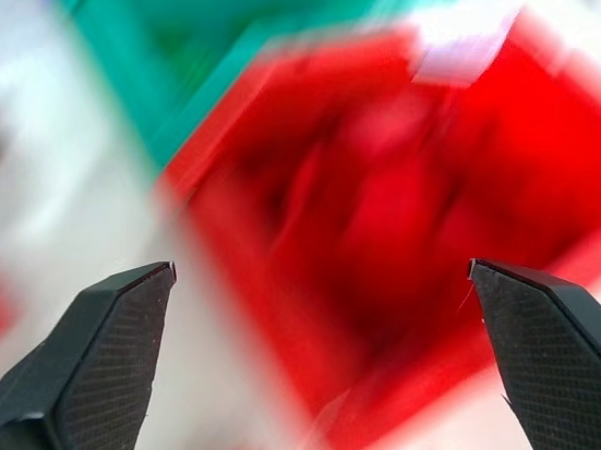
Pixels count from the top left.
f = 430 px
depth at the spot at (231,94)	14.6cm
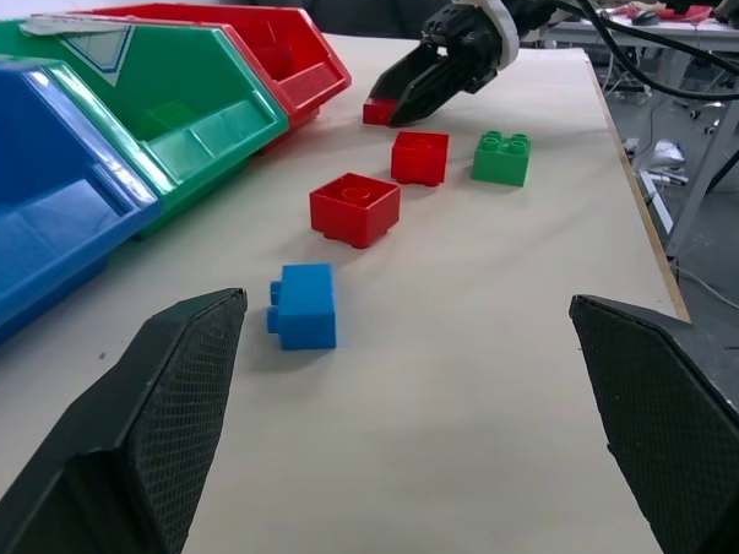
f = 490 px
depth at the spot at (157,167)	20.5cm
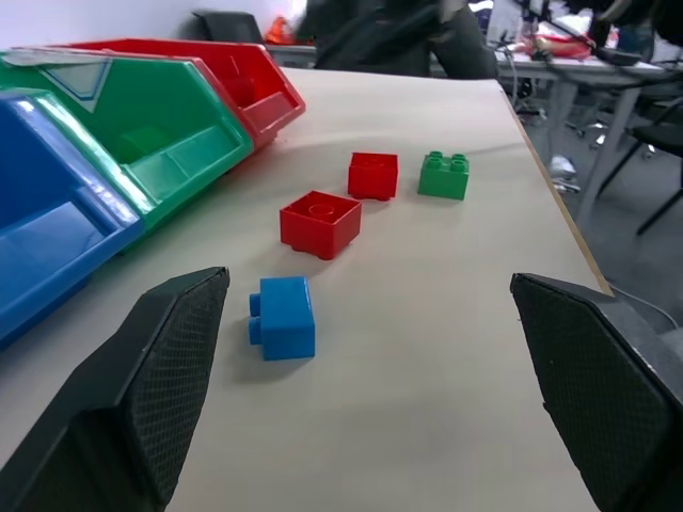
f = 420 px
depth at the spot at (400,271)	21.4cm
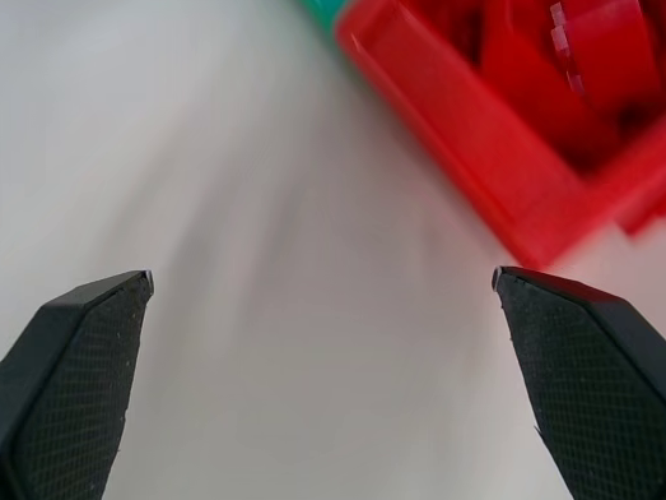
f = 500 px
depth at the spot at (624,327)	7.2cm
